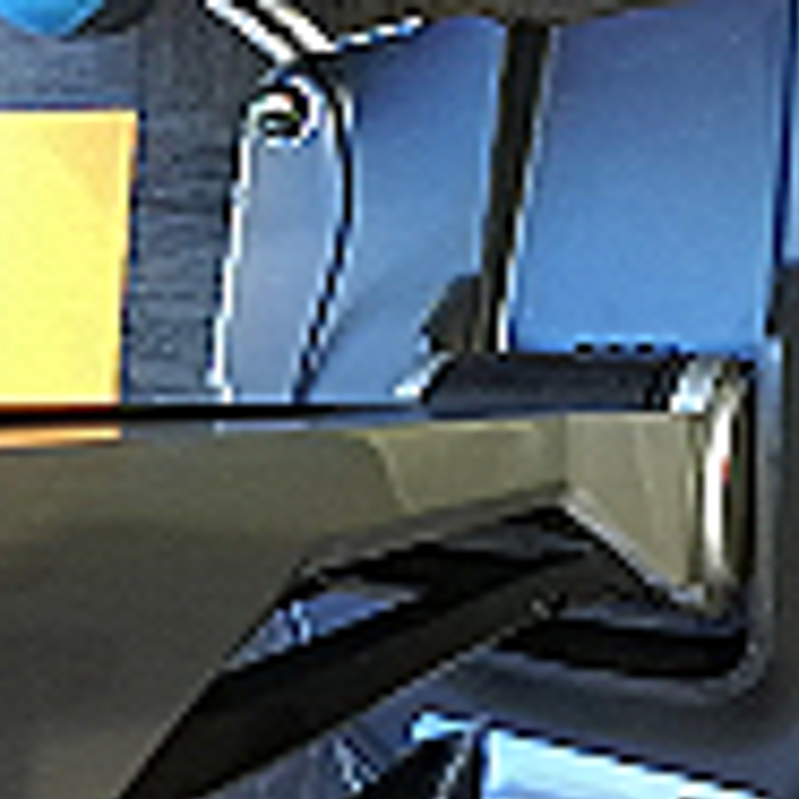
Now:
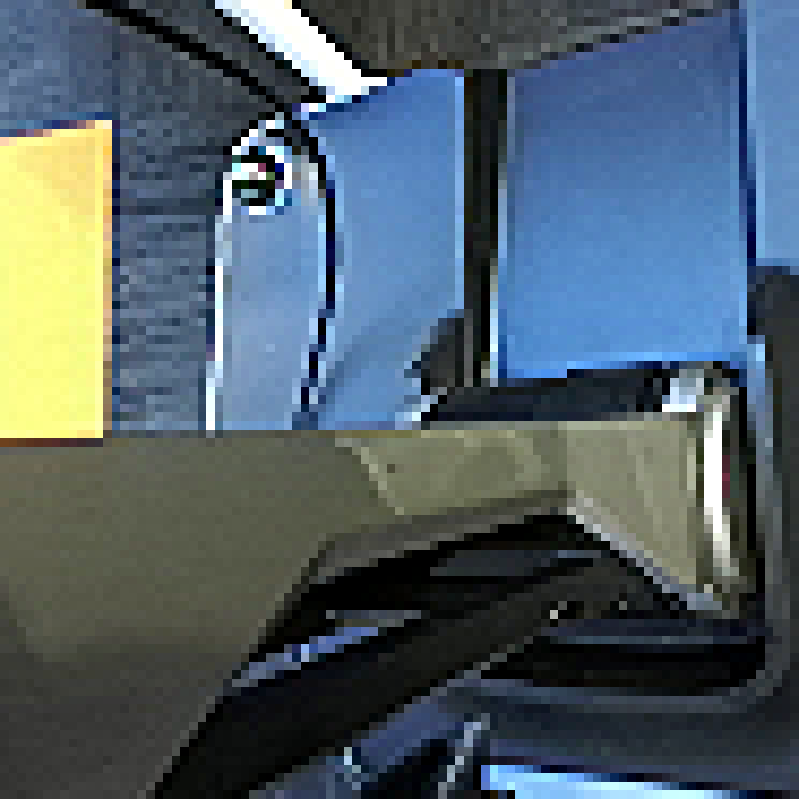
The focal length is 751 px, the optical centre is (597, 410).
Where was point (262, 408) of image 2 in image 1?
[270, 340]
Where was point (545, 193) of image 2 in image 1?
[575, 158]
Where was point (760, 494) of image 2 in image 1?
[759, 495]
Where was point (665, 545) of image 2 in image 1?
[658, 543]
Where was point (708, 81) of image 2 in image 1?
[755, 59]
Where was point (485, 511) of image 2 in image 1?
[480, 504]
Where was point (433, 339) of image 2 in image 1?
[447, 298]
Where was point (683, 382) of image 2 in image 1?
[692, 380]
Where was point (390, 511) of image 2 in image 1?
[385, 505]
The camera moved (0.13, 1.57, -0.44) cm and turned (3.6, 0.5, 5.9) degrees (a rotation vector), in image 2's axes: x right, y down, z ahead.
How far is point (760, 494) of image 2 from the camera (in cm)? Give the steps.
Same point in image 1: (759, 495)
Lens distortion: small
With the camera's turn undone = (759, 495) rotated by (-3.6, -0.5, -5.9) degrees = (764, 526)
Disparity in y = 526 - 494 = 32 px
Pixels from centre = 526 - 410 = 116 px
Depth = (focal length * move down - pixels from centre * move ahead) / disparity = (751 * 1.57 - 116 * (-0.44)) / 32 = (1179.07 - (-51.04)) / 32 = 1230.11 / 32 = 38.4 cm
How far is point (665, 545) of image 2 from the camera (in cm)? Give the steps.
Same point in image 1: (658, 543)
Lens distortion: small
With the camera's turn undone = (658, 543) rotated by (-3.6, -0.5, -5.9) degrees = (668, 585)
Disparity in y = 585 - 545 = 40 px
Pixels from centre = 585 - 410 = 175 px
Depth = (focal length * move down - pixels from centre * move ahead) / disparity = (751 * 1.57 - 175 * (-0.44)) / 40 = (1179.07 - (-77)) / 40 = 1256.07 / 40 = 31.4 cm
